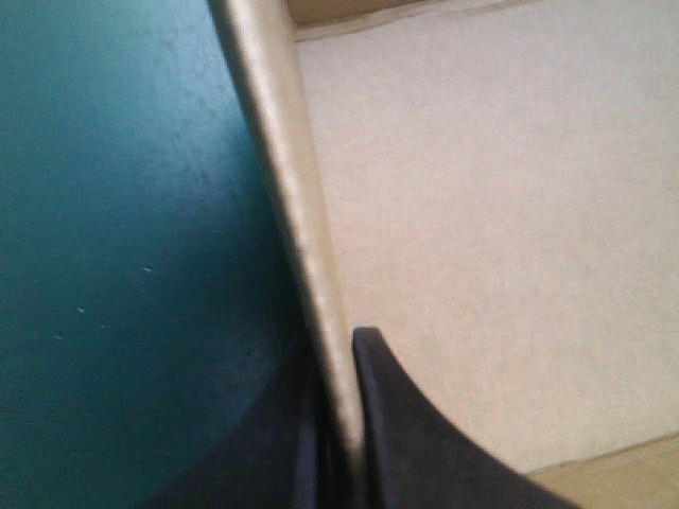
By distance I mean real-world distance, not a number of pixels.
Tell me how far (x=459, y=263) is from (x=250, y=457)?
0.513ft

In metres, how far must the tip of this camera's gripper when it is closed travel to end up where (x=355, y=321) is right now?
0.091

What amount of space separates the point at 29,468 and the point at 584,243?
243mm

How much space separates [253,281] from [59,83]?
112mm

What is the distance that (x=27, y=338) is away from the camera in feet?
0.693

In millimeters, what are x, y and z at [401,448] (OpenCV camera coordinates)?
(9, 30, 71)

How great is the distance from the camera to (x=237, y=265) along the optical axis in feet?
0.749

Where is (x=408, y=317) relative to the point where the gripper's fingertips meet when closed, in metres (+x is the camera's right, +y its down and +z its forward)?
(0.028, 0.004, 0.091)

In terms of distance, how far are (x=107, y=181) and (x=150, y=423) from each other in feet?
0.338

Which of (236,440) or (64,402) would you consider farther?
(64,402)

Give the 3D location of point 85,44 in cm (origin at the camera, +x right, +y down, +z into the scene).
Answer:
(-10.1, -7.5, 21.5)

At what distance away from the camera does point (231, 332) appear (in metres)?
0.229

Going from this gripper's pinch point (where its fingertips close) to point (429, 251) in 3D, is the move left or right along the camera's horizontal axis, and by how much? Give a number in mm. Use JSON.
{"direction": "right", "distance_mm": 36}

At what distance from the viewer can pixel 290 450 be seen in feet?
0.233

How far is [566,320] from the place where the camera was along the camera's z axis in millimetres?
216

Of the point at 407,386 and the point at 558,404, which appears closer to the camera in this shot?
the point at 407,386

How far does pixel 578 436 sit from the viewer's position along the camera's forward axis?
0.710 ft

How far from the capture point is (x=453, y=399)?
0.696 ft

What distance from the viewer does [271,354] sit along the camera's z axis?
23.2cm

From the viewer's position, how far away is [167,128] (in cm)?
22.2

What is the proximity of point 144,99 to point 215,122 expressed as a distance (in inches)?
1.17

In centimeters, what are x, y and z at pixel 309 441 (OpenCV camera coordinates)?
(-0.4, 3.0, 7.4)

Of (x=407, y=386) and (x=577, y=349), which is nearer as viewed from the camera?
(x=407, y=386)

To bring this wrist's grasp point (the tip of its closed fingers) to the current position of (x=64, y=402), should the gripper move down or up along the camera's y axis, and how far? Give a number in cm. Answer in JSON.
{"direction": "down", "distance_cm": 3.9}

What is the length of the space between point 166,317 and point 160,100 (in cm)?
9.2
